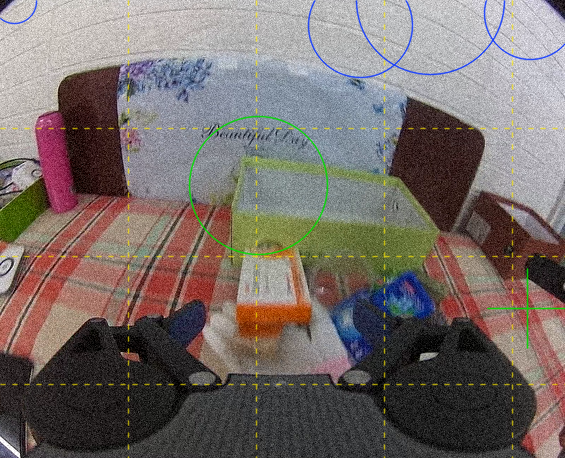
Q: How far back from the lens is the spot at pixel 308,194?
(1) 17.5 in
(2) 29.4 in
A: 1
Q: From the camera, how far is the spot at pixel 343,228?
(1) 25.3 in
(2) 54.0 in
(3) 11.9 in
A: 3
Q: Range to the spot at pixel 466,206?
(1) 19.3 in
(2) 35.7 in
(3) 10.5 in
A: 1
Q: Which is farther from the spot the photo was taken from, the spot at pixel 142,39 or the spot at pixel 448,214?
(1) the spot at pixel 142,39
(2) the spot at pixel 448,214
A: 2
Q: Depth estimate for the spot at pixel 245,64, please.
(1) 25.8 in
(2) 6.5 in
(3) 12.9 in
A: 3
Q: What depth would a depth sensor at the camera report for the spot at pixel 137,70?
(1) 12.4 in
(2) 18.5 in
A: 1
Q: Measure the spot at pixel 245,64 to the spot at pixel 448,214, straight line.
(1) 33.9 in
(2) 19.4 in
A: 2
